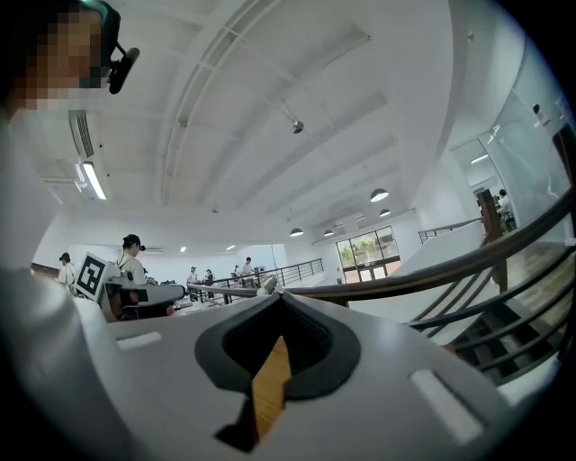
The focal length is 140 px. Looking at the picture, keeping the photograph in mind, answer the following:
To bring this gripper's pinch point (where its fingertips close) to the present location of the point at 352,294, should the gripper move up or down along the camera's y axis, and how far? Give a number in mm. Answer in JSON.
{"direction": "down", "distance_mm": 231}

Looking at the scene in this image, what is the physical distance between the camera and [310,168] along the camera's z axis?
351.3 centimetres

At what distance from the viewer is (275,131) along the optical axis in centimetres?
229.9

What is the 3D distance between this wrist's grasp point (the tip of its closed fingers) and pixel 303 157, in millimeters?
3441

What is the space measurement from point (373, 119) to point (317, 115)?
4.194ft

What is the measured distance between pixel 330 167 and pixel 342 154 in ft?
1.755

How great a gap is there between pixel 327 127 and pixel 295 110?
31.83 inches

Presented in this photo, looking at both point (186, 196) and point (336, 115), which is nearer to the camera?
point (336, 115)

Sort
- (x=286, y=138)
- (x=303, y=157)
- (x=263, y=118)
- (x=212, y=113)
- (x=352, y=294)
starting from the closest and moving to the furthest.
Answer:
1. (x=352, y=294)
2. (x=212, y=113)
3. (x=263, y=118)
4. (x=286, y=138)
5. (x=303, y=157)

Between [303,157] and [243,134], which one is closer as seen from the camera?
[243,134]

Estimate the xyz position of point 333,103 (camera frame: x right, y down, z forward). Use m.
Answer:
(0.820, -2.205, 1.851)

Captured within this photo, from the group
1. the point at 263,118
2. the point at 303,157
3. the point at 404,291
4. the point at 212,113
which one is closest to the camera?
the point at 404,291

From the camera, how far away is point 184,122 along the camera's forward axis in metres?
1.408

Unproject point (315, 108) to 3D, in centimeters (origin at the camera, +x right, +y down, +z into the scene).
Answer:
(49.6, -210.5, 191.5)

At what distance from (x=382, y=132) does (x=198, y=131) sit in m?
3.868

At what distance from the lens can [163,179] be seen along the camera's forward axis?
7.475 feet

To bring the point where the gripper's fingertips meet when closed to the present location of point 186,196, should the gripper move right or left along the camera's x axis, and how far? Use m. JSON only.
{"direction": "left", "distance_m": 2.932}

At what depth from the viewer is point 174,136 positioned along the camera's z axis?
1.530 metres

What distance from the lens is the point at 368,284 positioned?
487mm

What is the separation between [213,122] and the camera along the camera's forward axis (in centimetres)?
174.3

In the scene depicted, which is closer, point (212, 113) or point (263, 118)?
point (212, 113)

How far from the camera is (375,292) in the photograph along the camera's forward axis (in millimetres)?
453

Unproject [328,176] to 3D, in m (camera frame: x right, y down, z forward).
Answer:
(1.250, -1.571, 3.932)

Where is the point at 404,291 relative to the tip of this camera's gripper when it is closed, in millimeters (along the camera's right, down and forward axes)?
(440, 180, 278)

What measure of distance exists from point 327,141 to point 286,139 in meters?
0.931

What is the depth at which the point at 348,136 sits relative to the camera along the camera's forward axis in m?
2.579

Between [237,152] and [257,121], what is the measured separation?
83.5cm
